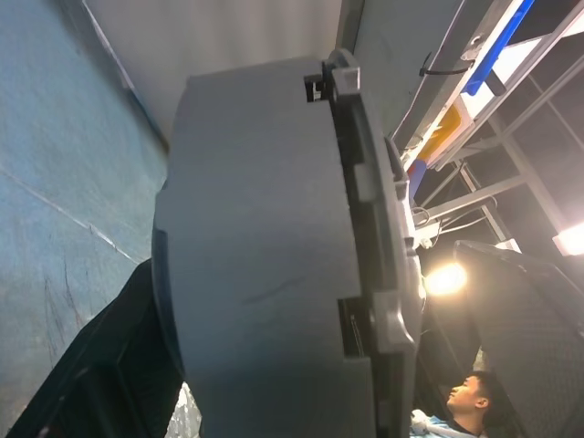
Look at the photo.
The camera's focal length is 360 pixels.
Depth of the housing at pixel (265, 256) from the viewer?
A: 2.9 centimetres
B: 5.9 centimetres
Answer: B
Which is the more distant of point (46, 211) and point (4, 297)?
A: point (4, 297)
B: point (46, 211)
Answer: B
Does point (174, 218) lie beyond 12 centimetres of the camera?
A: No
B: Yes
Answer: A
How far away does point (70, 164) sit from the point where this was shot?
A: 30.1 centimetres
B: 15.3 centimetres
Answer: A
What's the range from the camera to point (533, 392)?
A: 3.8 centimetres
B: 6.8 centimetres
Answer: B
